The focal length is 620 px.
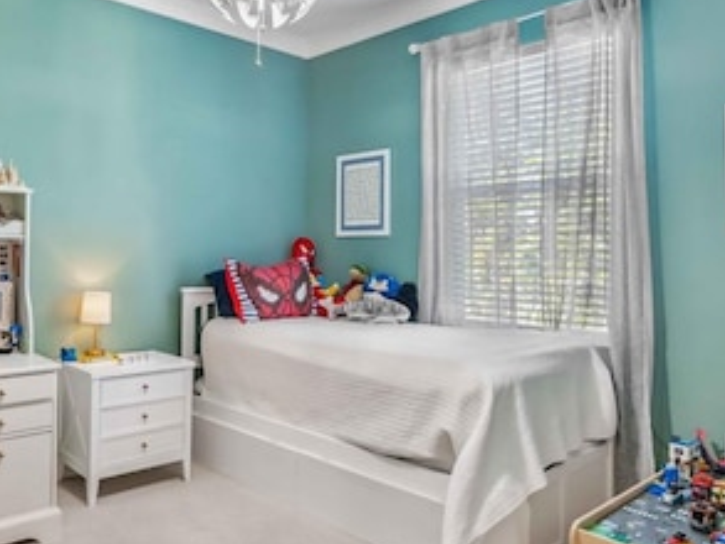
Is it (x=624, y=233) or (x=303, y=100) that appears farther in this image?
(x=303, y=100)

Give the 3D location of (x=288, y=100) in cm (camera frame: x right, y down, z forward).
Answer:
(-57, -125, 441)

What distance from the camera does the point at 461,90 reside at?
3668 millimetres

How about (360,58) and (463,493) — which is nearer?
(463,493)

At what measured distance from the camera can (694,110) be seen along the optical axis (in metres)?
2.99

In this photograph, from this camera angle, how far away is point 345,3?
3.87 m

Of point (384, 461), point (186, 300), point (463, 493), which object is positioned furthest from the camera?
point (186, 300)

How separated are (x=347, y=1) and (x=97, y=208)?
1997 mm

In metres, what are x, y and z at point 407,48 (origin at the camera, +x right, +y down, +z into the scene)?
(0.24, -1.43, 3.98)

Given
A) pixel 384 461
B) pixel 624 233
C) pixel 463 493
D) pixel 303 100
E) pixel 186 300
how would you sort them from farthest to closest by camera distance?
pixel 303 100 → pixel 186 300 → pixel 624 233 → pixel 384 461 → pixel 463 493

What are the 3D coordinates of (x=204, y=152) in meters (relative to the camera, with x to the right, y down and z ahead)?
(-1.04, -0.77, 3.83)

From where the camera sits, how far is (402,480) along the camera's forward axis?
2.51 m

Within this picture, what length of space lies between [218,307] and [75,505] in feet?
4.36

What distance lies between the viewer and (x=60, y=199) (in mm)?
3134

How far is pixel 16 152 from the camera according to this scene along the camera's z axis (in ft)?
9.66

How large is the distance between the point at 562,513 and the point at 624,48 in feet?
6.85

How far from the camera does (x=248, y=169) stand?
4.12 metres

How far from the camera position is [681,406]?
3042 mm

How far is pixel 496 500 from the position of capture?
7.28 ft

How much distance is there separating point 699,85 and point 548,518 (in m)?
1.97

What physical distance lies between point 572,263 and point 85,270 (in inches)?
100

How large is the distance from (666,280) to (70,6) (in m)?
3.29
